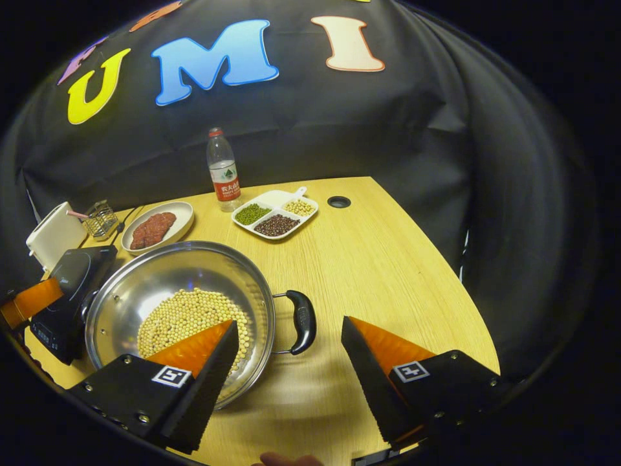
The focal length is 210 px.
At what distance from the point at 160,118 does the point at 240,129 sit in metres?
0.257

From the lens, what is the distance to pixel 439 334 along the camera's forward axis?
8.07 inches

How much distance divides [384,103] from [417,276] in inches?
19.73

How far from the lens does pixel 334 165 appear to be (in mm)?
580

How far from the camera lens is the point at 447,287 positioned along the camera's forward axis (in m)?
0.266

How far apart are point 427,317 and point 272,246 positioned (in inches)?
11.48

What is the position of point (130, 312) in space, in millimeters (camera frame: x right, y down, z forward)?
(-271, 139, 205)

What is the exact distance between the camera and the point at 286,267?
0.326 m

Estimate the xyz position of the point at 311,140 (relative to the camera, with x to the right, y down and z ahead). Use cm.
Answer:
(0.9, -28.9, 52.2)

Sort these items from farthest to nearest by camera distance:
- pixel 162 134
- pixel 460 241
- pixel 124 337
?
pixel 460 241
pixel 162 134
pixel 124 337

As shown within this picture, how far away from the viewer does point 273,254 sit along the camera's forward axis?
355 millimetres

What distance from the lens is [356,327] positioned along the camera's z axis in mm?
124

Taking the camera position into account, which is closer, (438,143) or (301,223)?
(301,223)

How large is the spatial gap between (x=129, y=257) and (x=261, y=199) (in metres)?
0.364

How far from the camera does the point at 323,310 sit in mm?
256

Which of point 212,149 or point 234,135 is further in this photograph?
point 234,135

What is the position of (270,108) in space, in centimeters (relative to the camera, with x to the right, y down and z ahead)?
(-9.3, -37.0, 44.3)

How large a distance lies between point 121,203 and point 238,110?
0.557 m

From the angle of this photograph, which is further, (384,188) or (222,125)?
(384,188)

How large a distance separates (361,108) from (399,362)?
59.6 centimetres

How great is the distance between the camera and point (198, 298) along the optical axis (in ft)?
0.848

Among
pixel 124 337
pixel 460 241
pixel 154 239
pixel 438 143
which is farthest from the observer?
pixel 460 241

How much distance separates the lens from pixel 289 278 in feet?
1.009
